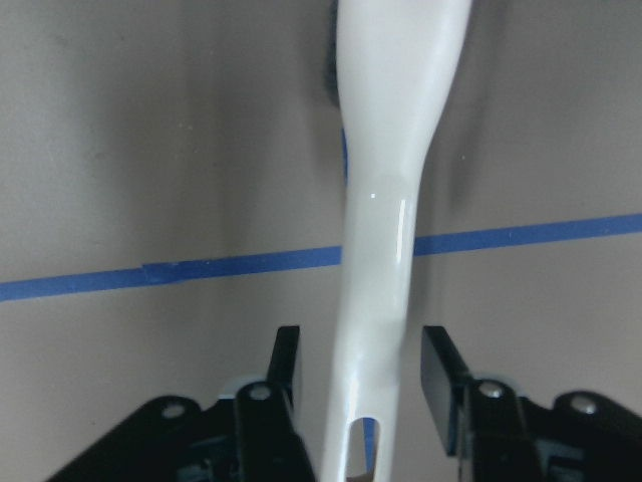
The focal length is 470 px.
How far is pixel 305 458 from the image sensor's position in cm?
8.7

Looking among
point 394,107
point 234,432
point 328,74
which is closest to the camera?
point 234,432

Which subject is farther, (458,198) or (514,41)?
(458,198)

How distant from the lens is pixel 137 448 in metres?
0.092

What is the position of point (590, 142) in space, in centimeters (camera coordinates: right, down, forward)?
(11.5, -4.3, 20.6)

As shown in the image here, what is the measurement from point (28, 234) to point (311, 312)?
13.4cm

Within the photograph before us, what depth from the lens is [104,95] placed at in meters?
0.187

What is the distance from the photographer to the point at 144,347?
0.781ft

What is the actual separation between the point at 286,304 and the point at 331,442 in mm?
74

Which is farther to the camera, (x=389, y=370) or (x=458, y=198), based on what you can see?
(x=458, y=198)

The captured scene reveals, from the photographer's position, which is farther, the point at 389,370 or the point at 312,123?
the point at 312,123

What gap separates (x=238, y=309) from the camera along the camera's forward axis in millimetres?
232

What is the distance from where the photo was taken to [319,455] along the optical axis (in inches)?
10.78

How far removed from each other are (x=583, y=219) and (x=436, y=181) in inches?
2.95

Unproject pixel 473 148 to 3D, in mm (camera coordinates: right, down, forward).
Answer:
(63, -40, 204)

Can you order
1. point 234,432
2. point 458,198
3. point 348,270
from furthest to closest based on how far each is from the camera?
1. point 458,198
2. point 348,270
3. point 234,432

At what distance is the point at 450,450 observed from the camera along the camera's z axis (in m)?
0.120

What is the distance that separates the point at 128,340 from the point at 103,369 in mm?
23

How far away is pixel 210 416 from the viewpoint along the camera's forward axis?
0.102 metres

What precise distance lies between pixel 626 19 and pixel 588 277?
0.118m

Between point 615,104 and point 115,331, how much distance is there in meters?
0.253

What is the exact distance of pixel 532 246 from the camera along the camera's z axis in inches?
8.87

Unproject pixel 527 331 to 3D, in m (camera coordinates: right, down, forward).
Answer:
(0.104, 0.048, 0.246)
